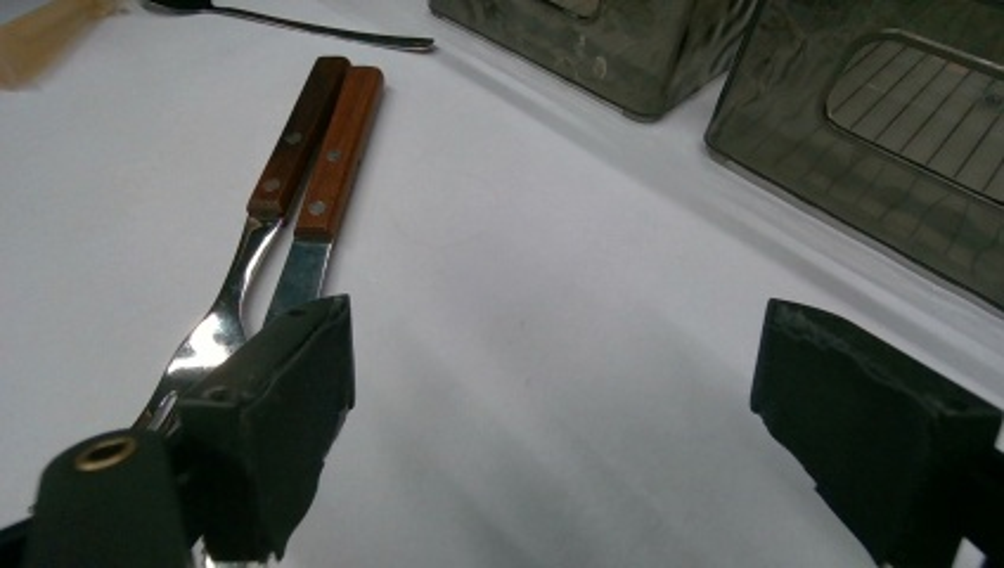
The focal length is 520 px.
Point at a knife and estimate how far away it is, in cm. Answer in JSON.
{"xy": [344, 147], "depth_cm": 19.2}
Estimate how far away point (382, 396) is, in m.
0.142
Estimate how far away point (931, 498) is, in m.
0.062
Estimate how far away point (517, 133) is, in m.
0.214
